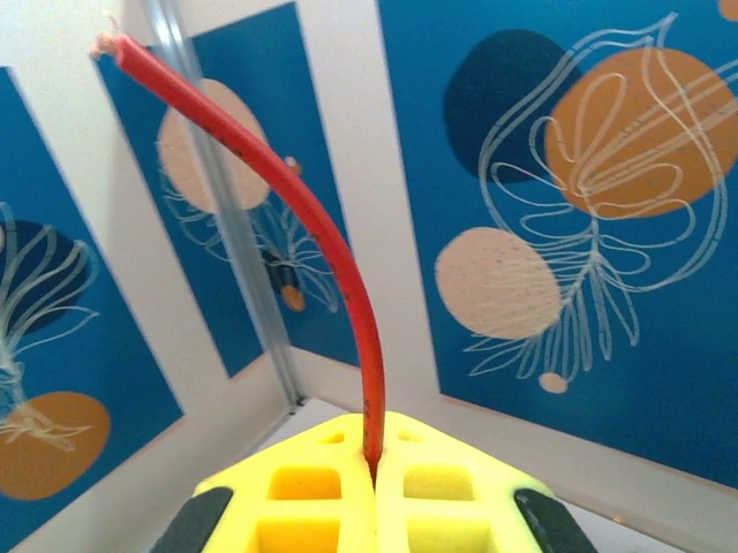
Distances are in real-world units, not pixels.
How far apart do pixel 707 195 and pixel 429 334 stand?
40.9cm

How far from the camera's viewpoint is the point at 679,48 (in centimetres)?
37.7

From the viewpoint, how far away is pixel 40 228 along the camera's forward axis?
636 mm

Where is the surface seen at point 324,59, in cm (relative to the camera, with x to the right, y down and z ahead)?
(-5.6, -28.7, 59.5)

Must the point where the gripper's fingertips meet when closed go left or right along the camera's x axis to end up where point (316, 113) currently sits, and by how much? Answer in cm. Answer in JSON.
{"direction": "left", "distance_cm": 7.3}

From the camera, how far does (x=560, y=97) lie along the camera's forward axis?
447 mm

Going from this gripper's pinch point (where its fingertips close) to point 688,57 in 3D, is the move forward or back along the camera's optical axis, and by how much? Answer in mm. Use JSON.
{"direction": "forward", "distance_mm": 282}

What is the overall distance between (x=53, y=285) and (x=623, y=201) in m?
0.751

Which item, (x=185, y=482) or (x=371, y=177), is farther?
(x=185, y=482)

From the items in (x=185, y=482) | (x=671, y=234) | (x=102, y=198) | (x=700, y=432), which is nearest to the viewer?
(x=671, y=234)

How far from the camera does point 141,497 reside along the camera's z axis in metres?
0.803

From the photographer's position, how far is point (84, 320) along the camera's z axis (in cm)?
69.6

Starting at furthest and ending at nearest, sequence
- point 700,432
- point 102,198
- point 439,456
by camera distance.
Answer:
point 102,198, point 700,432, point 439,456

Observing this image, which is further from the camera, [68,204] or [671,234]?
[68,204]

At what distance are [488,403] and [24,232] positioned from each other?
0.720 m

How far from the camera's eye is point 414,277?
2.228 ft

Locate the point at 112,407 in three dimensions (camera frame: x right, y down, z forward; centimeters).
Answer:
(-42.2, 21.7, 74.5)

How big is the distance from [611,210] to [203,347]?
2.377ft

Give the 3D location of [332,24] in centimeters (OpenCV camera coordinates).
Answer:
(-4.3, -31.6, 56.5)

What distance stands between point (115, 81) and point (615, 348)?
79.7cm

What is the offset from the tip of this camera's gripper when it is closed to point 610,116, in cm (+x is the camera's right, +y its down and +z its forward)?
(23.1, -18.6, 33.5)

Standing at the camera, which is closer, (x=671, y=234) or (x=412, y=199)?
(x=671, y=234)

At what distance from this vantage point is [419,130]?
55.9 cm

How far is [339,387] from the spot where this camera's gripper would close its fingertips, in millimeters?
884

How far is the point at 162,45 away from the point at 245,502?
84.3 centimetres

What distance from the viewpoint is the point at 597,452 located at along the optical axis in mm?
624

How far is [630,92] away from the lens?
41.1 cm
